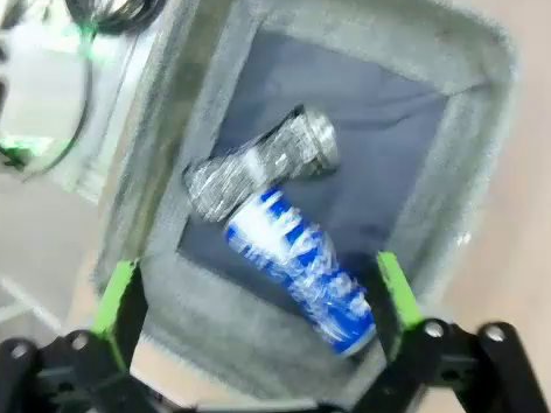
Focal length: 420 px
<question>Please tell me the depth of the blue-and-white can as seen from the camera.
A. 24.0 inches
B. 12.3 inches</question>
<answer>B</answer>
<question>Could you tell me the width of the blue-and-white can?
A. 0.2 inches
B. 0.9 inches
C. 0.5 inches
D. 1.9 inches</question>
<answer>D</answer>
